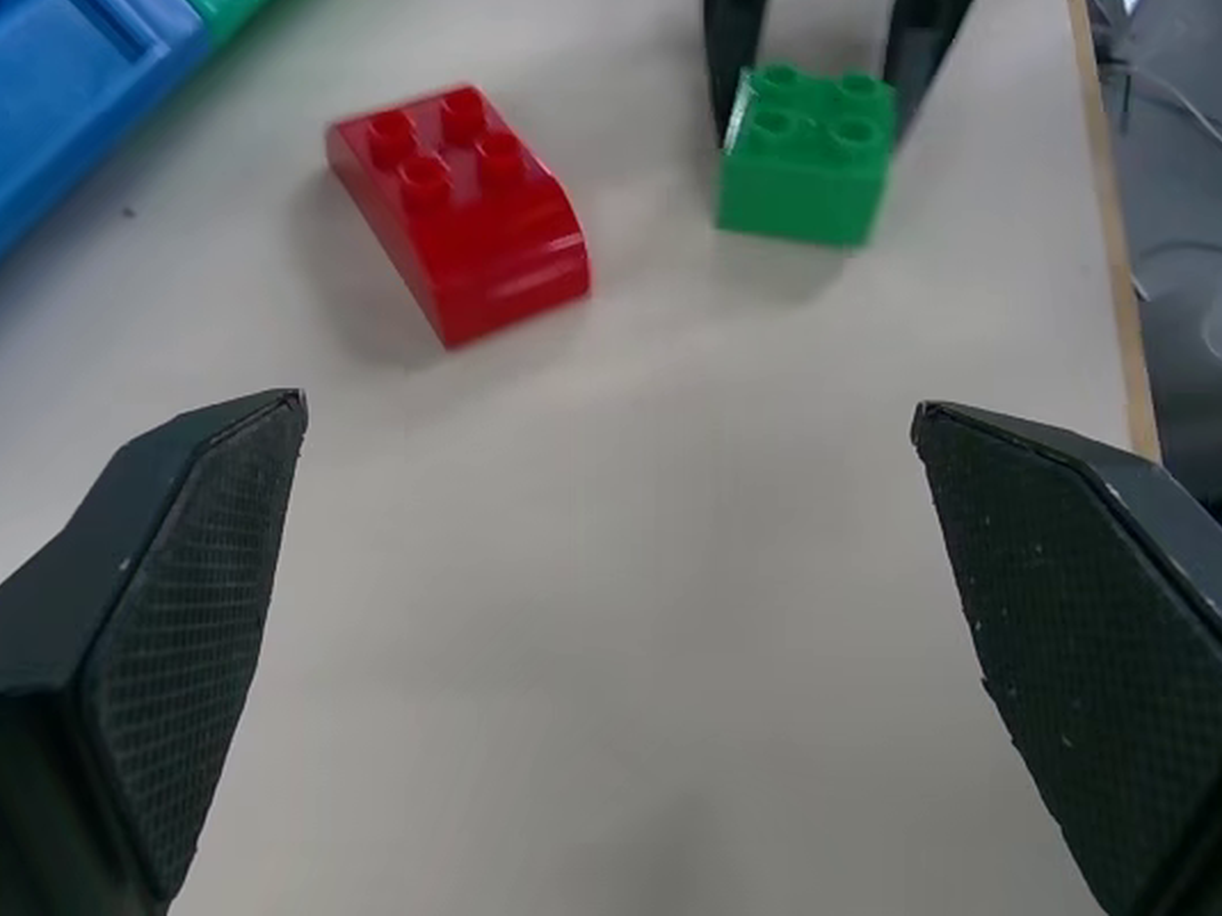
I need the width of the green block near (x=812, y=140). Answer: 33 millimetres
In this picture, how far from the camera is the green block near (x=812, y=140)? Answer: 184 millimetres
